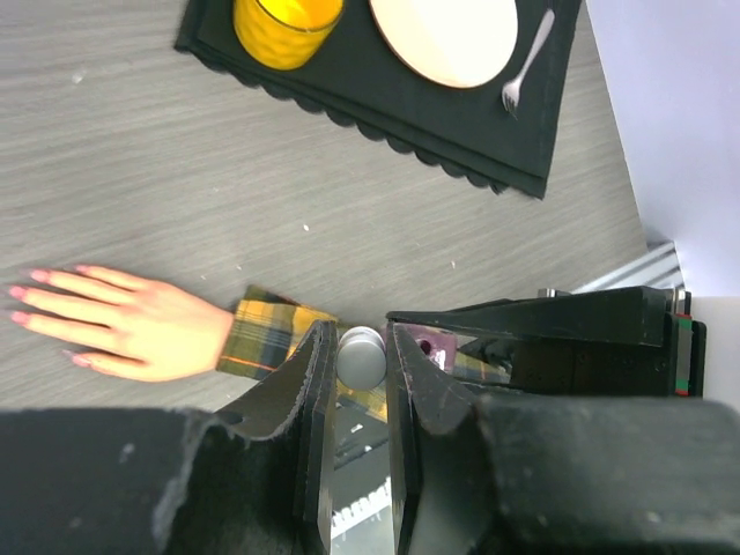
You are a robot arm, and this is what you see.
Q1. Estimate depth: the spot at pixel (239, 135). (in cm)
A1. 44.9 centimeters

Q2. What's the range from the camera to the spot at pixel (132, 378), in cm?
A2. 39.1 centimeters

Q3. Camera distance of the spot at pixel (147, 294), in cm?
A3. 39.1 centimeters

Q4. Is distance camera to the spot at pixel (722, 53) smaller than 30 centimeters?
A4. No

